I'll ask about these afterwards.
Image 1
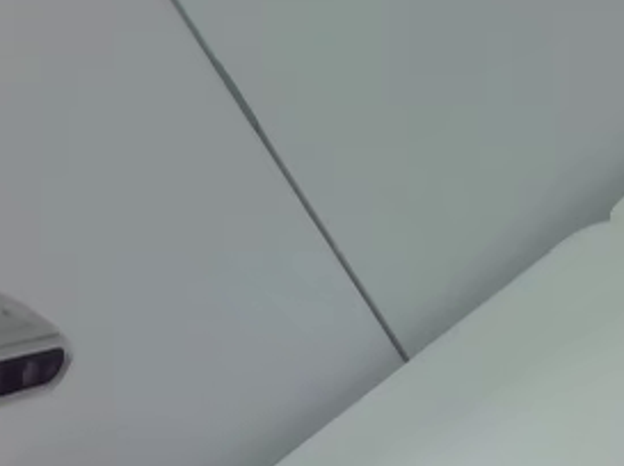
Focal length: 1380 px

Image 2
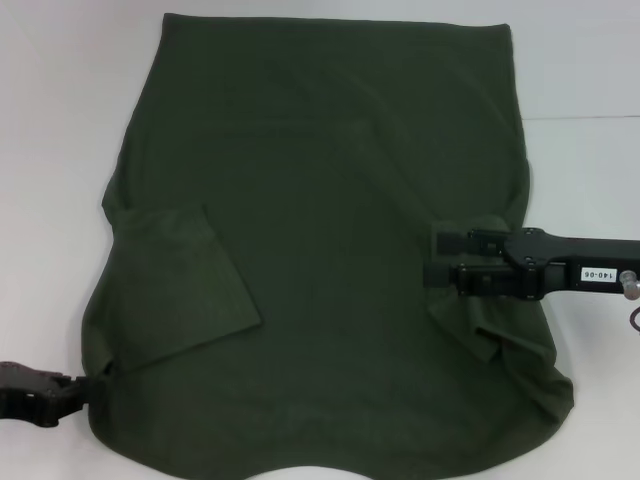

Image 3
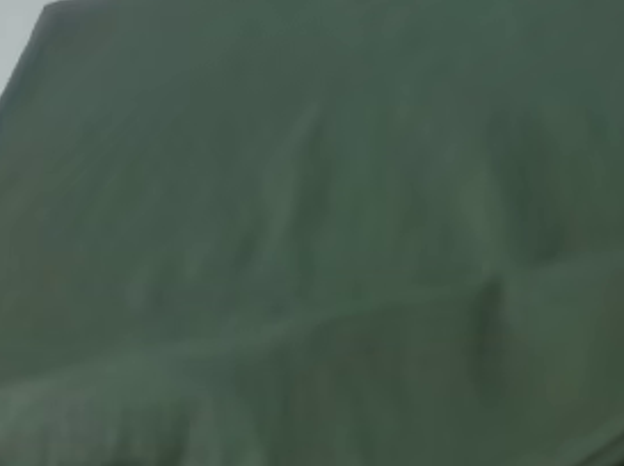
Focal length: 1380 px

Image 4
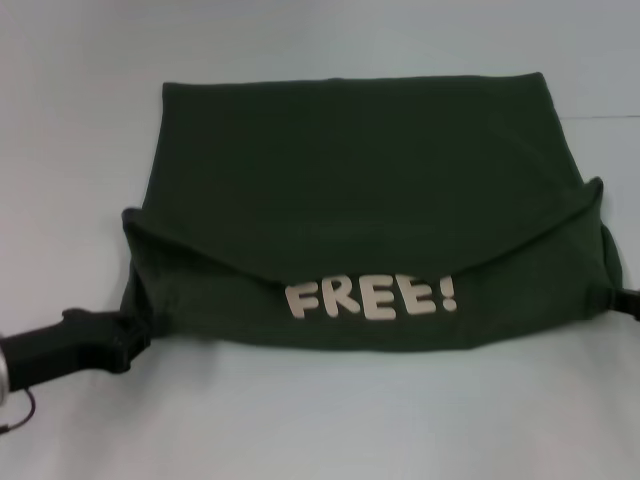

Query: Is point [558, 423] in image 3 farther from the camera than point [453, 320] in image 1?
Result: no
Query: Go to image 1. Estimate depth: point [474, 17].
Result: around 91.0 centimeters
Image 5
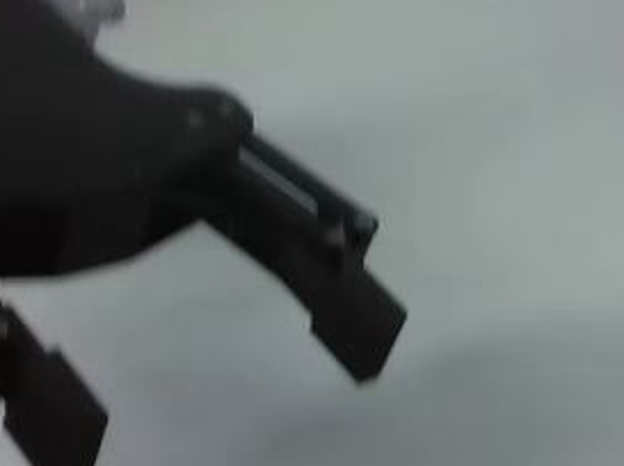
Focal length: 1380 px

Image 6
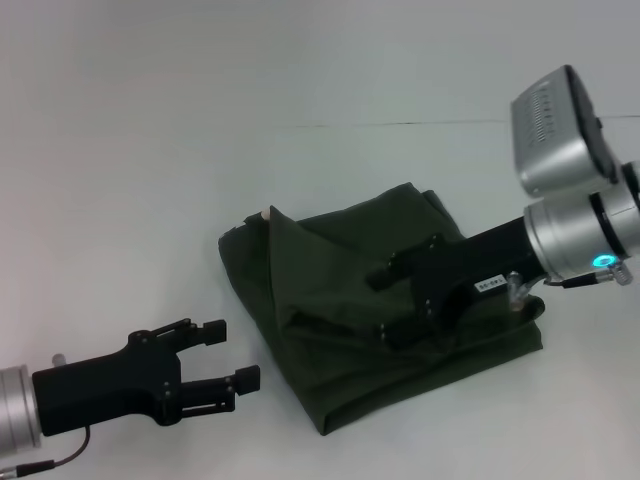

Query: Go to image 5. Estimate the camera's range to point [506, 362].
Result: around 39.4 centimeters
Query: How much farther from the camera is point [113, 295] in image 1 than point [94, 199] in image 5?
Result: 58.4 centimeters
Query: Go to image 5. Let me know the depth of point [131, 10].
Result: around 59.5 centimeters
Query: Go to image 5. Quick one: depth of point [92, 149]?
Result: around 27.6 centimeters
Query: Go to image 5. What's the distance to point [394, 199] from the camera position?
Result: around 46.1 centimeters
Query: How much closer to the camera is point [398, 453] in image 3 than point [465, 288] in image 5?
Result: 9.1 centimeters
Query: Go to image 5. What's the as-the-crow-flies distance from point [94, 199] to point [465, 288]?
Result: around 17.8 centimeters
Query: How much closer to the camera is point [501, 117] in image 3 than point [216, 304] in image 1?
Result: 47.4 centimeters
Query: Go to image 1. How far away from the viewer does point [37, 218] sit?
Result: around 83.4 centimeters
